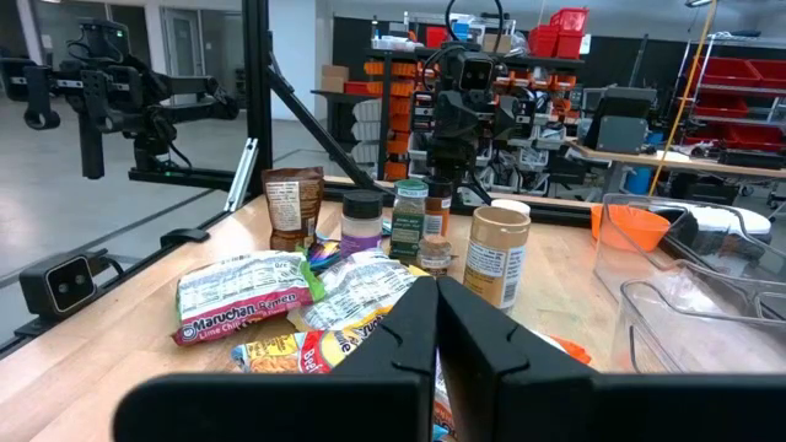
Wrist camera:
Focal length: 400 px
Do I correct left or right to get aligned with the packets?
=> Left
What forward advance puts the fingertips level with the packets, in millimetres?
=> Approximately 211 mm
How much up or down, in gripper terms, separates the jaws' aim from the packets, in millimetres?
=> Down 133 mm
